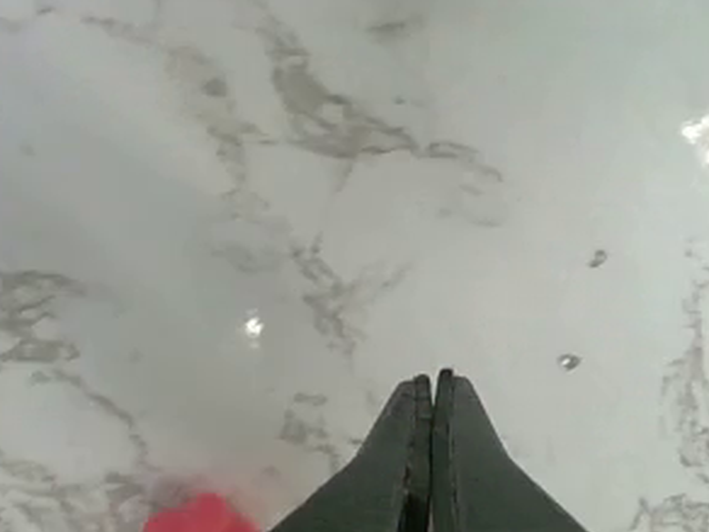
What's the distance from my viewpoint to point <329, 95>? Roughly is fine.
About 19cm.
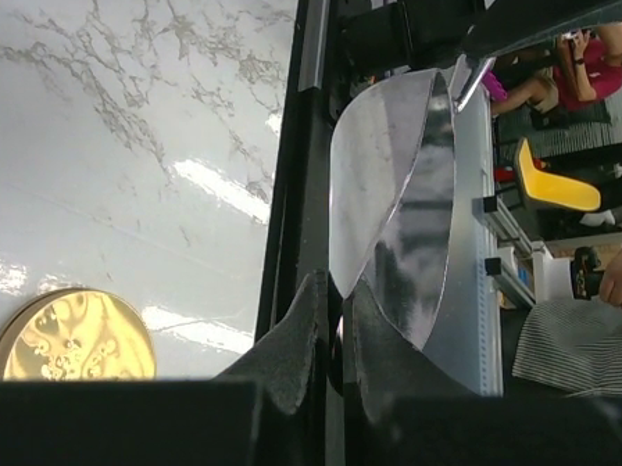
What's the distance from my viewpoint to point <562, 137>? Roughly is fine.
About 381cm.
